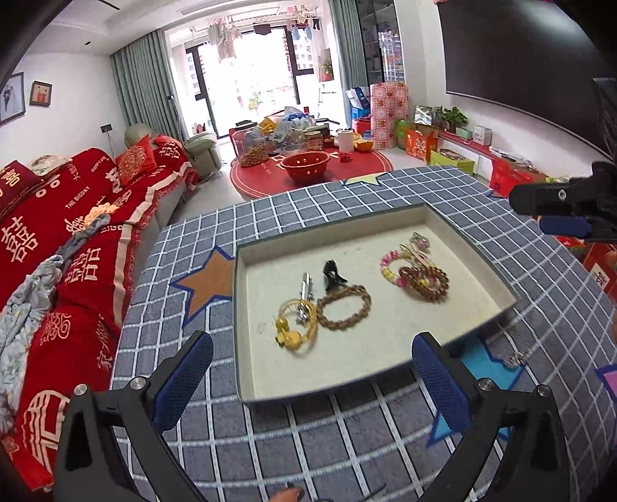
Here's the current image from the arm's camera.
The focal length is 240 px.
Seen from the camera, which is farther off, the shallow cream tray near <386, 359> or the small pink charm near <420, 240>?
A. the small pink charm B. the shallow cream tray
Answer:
A. the small pink charm
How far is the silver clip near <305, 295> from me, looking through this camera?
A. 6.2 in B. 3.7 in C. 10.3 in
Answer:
C. 10.3 in
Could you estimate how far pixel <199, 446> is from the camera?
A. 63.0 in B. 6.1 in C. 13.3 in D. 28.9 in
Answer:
B. 6.1 in
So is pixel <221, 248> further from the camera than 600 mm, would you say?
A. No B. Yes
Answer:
A. No
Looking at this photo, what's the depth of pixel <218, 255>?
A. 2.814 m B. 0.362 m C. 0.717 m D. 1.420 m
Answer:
B. 0.362 m
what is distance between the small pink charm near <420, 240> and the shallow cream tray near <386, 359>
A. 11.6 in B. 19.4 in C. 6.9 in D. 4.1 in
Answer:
C. 6.9 in
